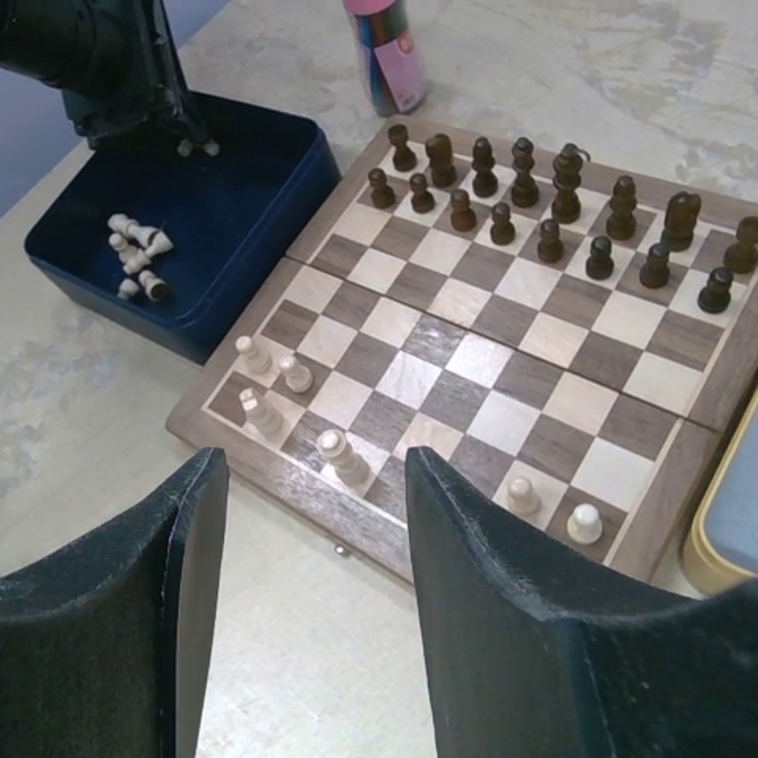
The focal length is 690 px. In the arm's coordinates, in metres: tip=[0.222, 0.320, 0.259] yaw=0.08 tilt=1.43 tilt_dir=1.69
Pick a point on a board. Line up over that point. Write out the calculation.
Board: pixel (567, 379)
Spot straight below the gripper: (466, 650)
Error right in the image: about 0.074 m
Error up in the image: about 0.132 m
Image right, in the arm's axes = (cos(yaw), sin(yaw)) = (cos(0.08), sin(0.08)) = (0.997, 0.080)
Image up, in the arm's axes = (-sin(yaw), cos(yaw)) = (-0.080, 0.997)
Move = error right * image right + error up * image up = 0.074 * (0.997, 0.080) + 0.132 * (-0.080, 0.997) = (0.063, 0.138) m
Goal = tip + move = (0.222, 0.320) + (0.063, 0.138) = (0.285, 0.458) m
Length of the move = sqrt(0.063^2 + 0.138^2) = 0.152 m
Lined up to begin with (within 0.02 m)? 0.152 >= 0.02, so no
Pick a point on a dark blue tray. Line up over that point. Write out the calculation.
Dark blue tray: pixel (232, 204)
Spot straight below the gripper: (466, 650)
Error right in the image: about -0.145 m
Error up in the image: about 0.344 m
Image right, in the arm's axes = (cos(yaw), sin(yaw)) = (cos(0.08), sin(0.08)) = (0.997, 0.080)
Image up, in the arm's axes = (-sin(yaw), cos(yaw)) = (-0.080, 0.997)
Move = error right * image right + error up * image up = -0.145 * (0.997, 0.080) + 0.344 * (-0.080, 0.997) = (-0.172, 0.331) m
Goal = tip + move = (0.222, 0.320) + (-0.172, 0.331) = (0.050, 0.651) m
Length of the move = sqrt((-0.172)^2 + 0.331^2) = 0.373 m
Lined up to begin with (within 0.02 m)? 0.373 >= 0.02, so no
